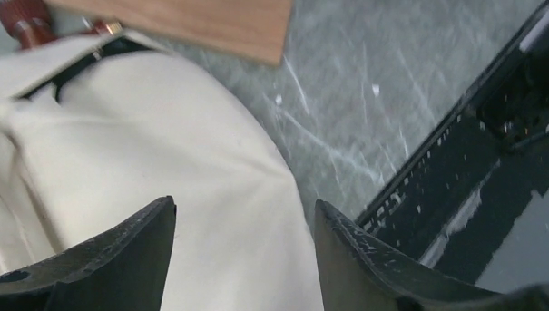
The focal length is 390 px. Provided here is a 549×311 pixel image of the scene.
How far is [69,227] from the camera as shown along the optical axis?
25.9 cm

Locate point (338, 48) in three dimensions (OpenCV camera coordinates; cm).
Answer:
(6.7, -11.3, 41.9)

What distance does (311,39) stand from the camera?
41.5 cm

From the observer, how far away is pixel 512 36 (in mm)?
477

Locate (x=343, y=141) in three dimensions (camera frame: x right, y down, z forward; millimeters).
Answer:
(68, -13, 392)

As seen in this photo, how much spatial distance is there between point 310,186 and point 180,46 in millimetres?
185

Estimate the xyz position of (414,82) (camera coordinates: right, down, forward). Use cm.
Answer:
(15.0, -7.8, 42.9)

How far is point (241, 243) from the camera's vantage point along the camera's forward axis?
0.278 meters

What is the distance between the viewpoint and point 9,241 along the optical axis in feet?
0.712

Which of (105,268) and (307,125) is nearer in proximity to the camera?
(105,268)

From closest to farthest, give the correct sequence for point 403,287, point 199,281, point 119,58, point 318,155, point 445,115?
1. point 403,287
2. point 199,281
3. point 119,58
4. point 318,155
5. point 445,115

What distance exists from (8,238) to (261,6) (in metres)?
0.301

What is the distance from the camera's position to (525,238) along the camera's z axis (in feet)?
1.328

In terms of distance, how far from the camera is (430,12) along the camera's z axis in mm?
460

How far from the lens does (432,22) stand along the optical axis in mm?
457

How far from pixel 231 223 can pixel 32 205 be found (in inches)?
5.22

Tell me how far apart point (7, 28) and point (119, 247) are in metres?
0.326

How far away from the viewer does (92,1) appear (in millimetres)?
358

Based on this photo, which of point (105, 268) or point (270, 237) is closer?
point (105, 268)

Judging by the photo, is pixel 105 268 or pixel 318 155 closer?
pixel 105 268

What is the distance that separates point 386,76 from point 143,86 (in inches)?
9.99

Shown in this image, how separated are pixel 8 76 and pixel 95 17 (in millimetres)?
103

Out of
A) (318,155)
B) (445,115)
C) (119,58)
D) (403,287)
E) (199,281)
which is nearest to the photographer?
(403,287)
